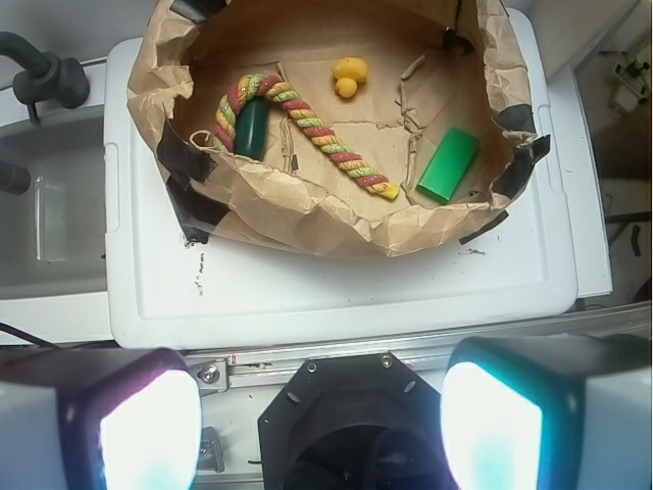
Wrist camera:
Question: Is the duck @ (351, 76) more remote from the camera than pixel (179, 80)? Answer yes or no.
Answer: Yes.

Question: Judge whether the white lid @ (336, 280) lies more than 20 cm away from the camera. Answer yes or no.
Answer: Yes.

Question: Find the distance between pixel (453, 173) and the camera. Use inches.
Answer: 11.0 in.

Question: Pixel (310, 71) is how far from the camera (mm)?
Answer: 303 mm.

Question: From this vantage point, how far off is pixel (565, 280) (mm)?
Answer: 285 mm.

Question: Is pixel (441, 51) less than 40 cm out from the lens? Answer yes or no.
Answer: Yes.

